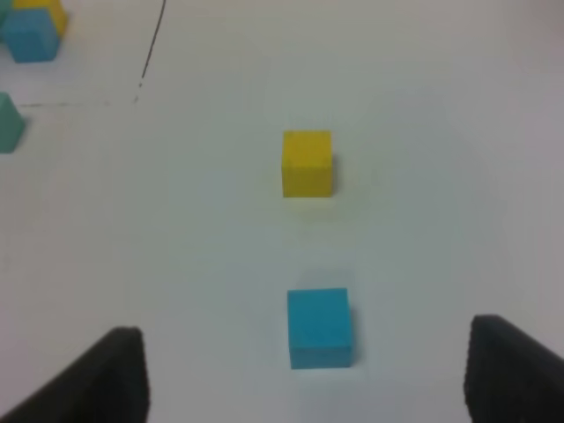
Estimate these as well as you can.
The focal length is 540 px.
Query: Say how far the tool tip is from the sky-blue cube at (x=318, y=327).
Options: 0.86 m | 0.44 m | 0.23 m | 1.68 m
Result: 0.23 m
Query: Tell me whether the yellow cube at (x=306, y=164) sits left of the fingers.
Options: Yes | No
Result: No
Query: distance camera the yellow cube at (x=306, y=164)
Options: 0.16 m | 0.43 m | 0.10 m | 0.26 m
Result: 0.43 m
